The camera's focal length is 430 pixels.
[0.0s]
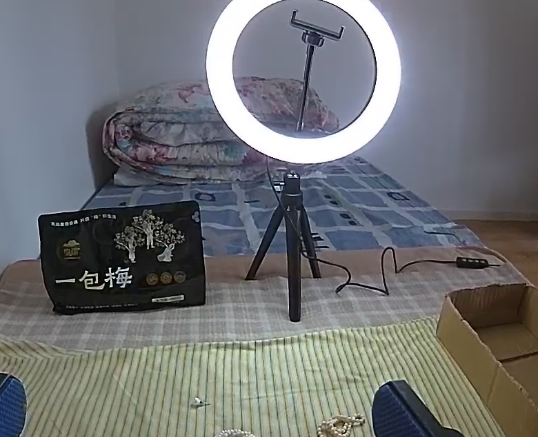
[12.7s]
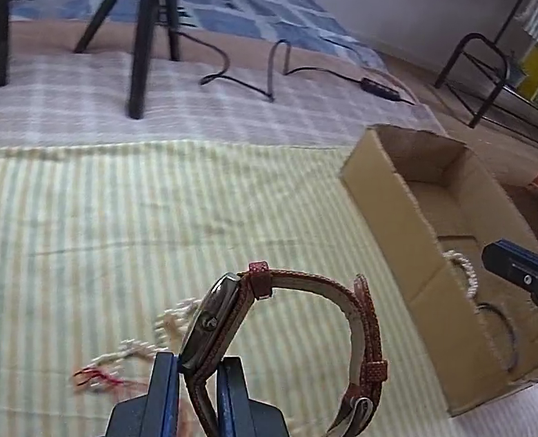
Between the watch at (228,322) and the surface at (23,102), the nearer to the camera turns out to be the watch at (228,322).
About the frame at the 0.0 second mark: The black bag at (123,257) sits 0.57 m from the camera.
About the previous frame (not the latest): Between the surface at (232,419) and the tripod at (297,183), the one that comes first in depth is the surface at (232,419).
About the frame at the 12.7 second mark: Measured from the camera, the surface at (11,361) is 0.19 m away.
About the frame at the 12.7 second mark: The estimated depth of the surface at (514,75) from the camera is 1.77 m.
